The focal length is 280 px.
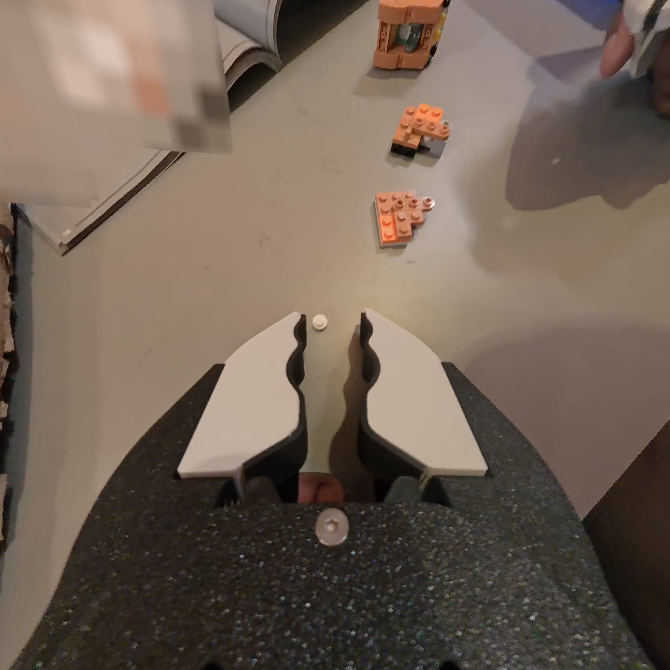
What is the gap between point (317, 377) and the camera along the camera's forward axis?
0.147 meters

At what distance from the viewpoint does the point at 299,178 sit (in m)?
0.178

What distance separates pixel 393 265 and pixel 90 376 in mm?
174

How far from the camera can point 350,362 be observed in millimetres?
149

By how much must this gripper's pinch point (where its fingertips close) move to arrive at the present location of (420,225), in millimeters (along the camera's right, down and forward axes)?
(52, -57, 25)

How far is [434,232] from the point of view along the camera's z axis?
16.8cm

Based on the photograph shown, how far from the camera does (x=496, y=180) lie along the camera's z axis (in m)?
0.176

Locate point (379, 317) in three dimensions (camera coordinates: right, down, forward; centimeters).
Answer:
(1.9, -0.7, 11.9)

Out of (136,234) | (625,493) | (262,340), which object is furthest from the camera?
(136,234)

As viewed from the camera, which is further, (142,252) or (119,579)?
(142,252)

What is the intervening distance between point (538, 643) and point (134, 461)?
79mm

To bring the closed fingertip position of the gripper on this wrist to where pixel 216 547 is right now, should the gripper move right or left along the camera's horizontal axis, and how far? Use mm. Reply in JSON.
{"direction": "left", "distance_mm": 19}

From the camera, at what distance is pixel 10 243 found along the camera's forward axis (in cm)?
15.4

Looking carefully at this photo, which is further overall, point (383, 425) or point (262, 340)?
point (262, 340)

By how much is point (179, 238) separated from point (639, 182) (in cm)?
28.5

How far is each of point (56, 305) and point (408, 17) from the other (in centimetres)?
26.8

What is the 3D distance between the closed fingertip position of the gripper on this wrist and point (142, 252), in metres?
0.121

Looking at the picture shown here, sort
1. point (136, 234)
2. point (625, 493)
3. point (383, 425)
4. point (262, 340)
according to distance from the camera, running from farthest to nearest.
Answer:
point (136, 234), point (625, 493), point (262, 340), point (383, 425)

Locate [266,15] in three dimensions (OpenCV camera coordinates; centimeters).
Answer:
(-4.3, -19.9, 17.5)

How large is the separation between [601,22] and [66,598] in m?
0.401

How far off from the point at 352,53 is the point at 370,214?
0.441 ft

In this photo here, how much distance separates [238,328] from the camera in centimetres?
15.4

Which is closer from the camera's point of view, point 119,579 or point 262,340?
point 119,579

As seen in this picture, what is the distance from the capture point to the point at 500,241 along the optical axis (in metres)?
0.166

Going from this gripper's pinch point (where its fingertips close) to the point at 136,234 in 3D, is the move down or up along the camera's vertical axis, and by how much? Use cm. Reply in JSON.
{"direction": "up", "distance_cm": 5.1}

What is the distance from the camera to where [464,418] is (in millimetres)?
74

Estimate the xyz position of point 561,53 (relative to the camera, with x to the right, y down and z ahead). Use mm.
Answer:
(163, -202, 202)
